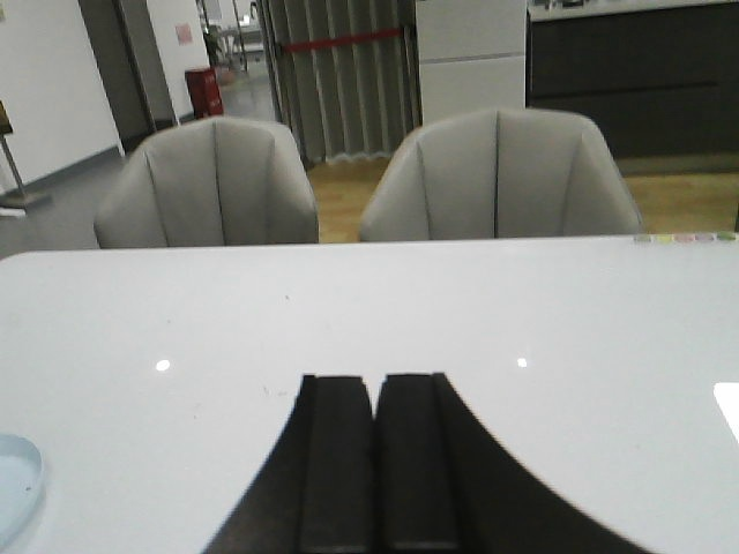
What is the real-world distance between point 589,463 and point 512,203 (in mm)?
624

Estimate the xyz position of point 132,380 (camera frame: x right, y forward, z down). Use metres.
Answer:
(-0.275, 0.674, 0.137)

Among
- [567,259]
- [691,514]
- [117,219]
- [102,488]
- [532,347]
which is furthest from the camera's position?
[117,219]

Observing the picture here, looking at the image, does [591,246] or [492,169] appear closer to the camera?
[591,246]

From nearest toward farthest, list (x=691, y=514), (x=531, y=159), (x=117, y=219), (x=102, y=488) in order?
1. (x=691, y=514)
2. (x=102, y=488)
3. (x=531, y=159)
4. (x=117, y=219)

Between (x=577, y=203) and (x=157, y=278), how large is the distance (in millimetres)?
706

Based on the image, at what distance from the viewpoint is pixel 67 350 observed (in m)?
0.749

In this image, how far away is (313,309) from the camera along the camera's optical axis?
30.40 inches

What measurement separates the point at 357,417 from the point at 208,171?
124.8cm

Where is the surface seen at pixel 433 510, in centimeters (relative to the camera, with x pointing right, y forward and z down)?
(0.9, 7.7, 3.3)

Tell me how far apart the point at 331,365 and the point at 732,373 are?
0.413 metres

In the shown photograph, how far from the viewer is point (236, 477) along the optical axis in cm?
51.6

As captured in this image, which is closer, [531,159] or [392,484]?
[392,484]

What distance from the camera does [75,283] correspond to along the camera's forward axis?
0.939 meters

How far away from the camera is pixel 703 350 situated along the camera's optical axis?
60.9cm

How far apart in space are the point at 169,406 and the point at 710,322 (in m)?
0.613

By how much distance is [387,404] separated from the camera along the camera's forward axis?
0.099 metres

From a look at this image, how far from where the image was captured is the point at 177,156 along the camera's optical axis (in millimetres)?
1252

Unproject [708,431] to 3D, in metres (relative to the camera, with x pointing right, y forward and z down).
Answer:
(0.304, 0.509, 0.148)

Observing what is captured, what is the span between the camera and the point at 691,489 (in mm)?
455

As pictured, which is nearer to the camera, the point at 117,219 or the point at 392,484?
the point at 392,484

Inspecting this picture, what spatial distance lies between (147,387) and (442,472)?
63.9 cm

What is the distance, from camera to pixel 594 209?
3.090ft
